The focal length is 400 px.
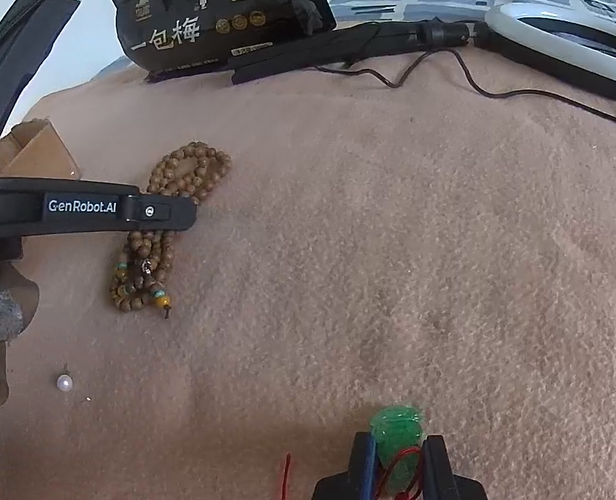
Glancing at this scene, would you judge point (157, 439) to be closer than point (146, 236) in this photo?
Yes

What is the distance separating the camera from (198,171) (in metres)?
0.23

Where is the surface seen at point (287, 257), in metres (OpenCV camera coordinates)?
(-0.009, 0.003, 0.181)

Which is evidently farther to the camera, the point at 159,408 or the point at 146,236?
the point at 146,236

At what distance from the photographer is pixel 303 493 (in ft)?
0.37

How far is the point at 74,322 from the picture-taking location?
0.20 metres

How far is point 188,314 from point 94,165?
23.4cm

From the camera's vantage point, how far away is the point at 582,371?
11.2 cm

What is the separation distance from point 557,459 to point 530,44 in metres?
0.31

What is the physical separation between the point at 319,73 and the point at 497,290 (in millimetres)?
250

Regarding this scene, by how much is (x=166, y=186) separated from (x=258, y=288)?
0.327 feet

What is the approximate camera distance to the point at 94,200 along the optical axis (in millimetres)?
133

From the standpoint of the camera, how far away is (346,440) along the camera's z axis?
120 mm

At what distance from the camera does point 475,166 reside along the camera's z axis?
0.644ft

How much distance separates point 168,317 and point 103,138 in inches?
10.95

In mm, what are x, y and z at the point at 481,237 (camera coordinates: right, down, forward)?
(75, -8, 163)

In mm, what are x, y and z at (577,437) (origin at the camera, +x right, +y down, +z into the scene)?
(89, 60, 98)

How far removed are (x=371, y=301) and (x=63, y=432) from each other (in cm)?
16.0

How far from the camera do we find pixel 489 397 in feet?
0.38

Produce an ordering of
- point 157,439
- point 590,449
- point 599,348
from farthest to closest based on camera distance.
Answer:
point 157,439 > point 599,348 > point 590,449

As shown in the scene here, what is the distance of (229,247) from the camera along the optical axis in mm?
195

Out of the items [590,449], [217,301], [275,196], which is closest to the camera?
[590,449]

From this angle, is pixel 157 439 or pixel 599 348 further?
pixel 157 439
